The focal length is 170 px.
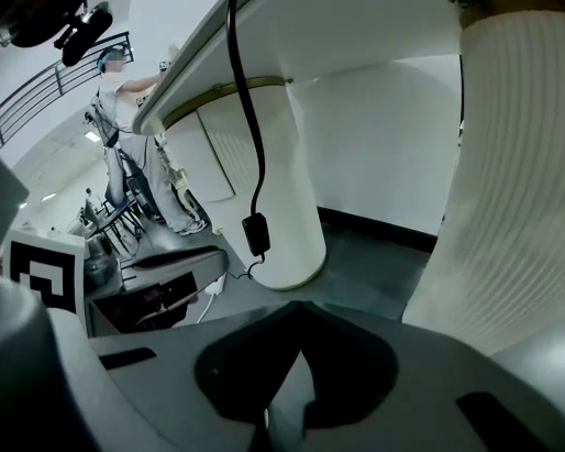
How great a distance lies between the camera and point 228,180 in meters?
0.402

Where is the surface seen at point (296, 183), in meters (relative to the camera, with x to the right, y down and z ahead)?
(0.040, -0.128, 0.483)

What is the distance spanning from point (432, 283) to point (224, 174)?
53.4cm

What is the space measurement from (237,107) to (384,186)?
57.8cm

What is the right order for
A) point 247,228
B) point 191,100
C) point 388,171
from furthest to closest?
1. point 388,171
2. point 191,100
3. point 247,228

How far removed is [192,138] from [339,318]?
43.2 centimetres

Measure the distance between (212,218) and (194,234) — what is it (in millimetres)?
1015

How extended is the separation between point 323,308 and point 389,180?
636 millimetres

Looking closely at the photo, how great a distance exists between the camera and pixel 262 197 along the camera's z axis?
0.444 m

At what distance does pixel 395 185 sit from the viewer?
54.0 centimetres

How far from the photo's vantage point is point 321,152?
0.695 m

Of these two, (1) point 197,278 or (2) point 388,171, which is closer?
(1) point 197,278

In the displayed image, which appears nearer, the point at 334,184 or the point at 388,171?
the point at 388,171

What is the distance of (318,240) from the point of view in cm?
66.0

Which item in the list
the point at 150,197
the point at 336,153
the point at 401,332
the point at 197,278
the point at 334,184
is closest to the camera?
the point at 401,332

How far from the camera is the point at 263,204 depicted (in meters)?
0.455

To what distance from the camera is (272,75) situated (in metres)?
0.326

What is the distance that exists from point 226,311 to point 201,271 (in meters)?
0.707

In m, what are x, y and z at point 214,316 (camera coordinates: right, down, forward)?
(-0.327, 0.427, 0.721)

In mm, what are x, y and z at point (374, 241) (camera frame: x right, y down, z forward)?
(442, 77, 729)

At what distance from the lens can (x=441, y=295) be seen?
21.8 centimetres

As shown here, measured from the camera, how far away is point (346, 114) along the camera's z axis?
511 millimetres

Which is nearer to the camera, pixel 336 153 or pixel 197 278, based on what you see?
pixel 197 278
